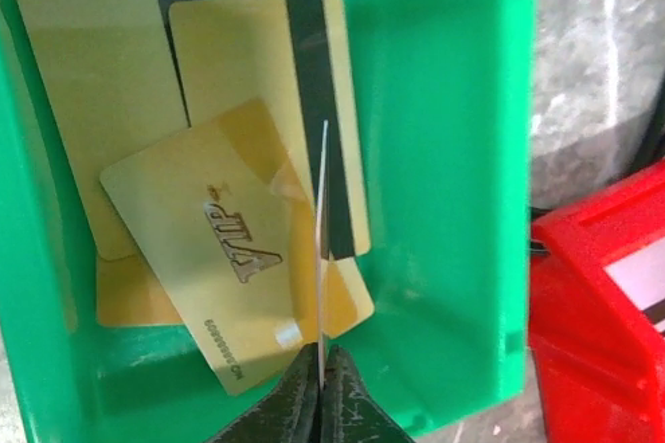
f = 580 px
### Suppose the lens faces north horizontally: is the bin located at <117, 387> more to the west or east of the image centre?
west

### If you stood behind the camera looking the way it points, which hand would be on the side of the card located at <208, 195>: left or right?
left

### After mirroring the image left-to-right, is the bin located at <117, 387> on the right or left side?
right

